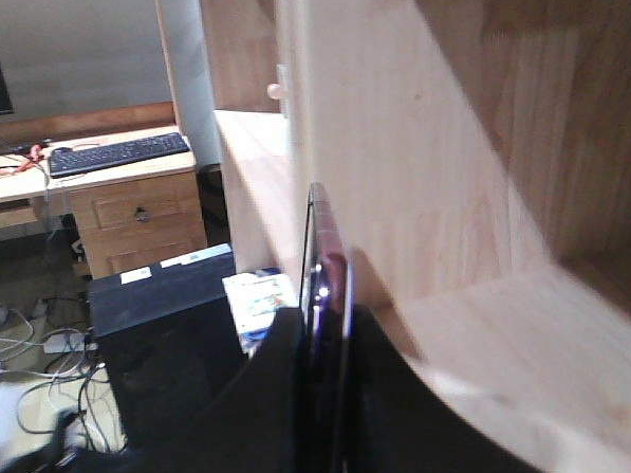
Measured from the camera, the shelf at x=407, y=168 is 34.1 centimeters away.
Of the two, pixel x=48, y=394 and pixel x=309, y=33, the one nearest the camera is pixel x=309, y=33.
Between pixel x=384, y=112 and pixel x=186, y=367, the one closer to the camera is pixel x=384, y=112.
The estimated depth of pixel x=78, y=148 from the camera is 184.8 centimeters.
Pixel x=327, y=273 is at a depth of 10.1 centimeters.
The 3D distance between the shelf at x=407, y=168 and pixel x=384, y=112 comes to 4.3 centimeters.
